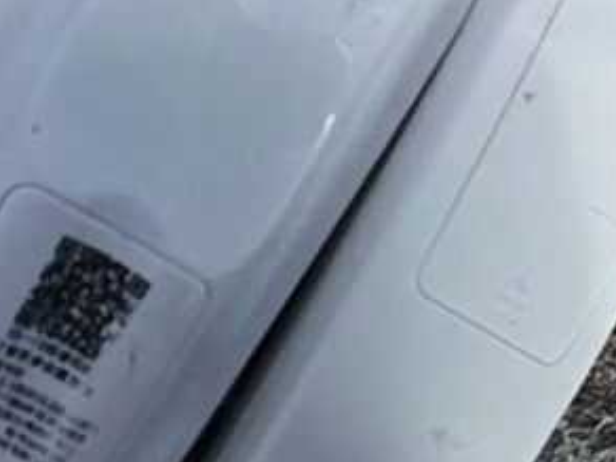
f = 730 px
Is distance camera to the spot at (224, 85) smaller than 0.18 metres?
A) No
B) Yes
B
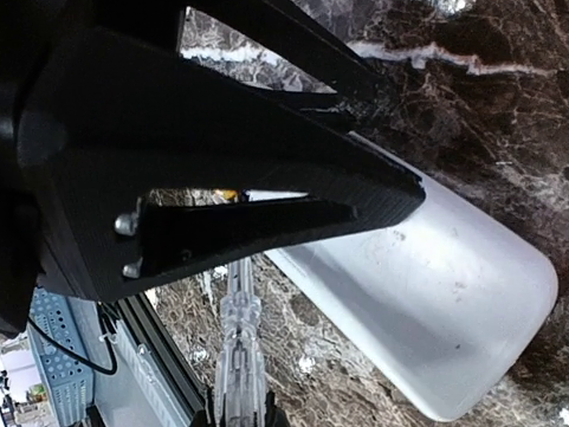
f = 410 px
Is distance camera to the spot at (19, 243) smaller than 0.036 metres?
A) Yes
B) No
B
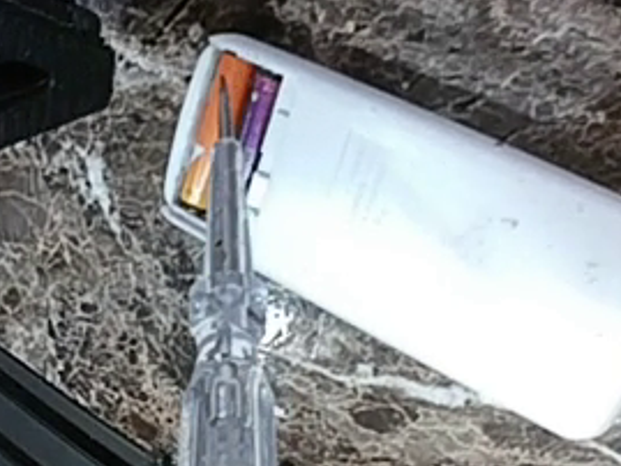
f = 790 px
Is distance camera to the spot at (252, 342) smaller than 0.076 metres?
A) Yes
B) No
B
